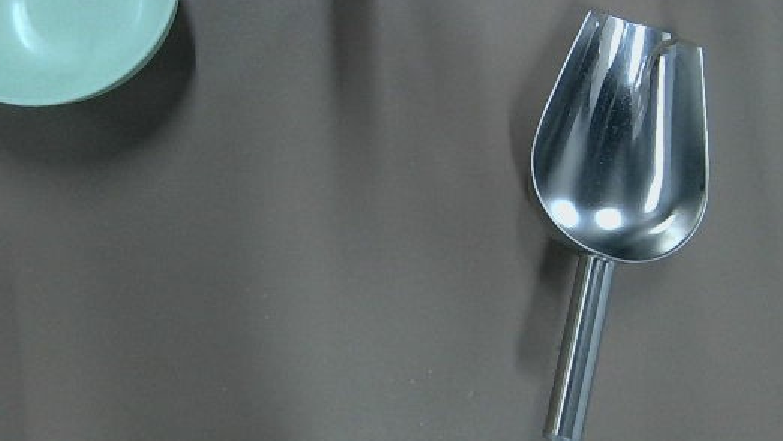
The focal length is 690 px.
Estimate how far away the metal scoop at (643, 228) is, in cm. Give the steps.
Physical size: about 7.3 cm
Edges: (554, 228), (696, 228)
Size in pixels = 696 - 554 = 142 px
Distance from the camera = focal length * physical size / size in pixels = 690 * 7.3 / 142 = 35.5 cm
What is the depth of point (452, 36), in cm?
40.2
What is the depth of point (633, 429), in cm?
39.2
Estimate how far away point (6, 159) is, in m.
0.378
